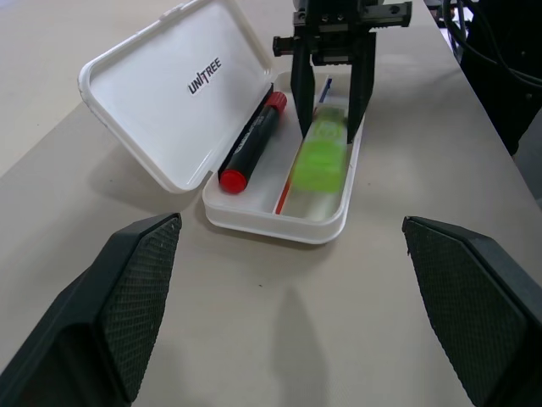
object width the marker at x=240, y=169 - 1.7 centimeters.
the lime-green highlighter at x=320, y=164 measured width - 2.8 centimeters.
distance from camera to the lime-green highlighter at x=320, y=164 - 20.3 centimeters.
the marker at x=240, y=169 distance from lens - 21.4 centimeters.
